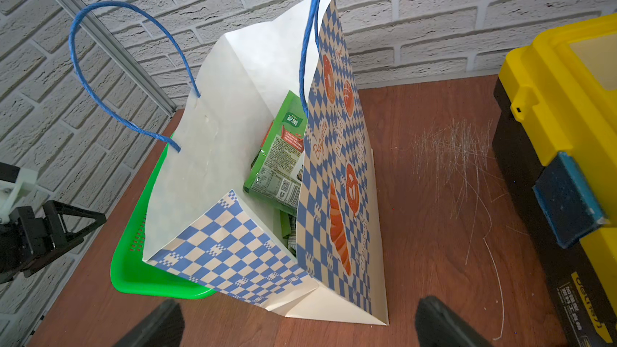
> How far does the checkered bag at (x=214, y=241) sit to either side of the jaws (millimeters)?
left 66
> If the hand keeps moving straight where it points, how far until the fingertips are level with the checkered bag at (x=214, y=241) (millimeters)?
77
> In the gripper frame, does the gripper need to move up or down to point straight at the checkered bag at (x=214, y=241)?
down
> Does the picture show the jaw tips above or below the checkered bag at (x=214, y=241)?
below
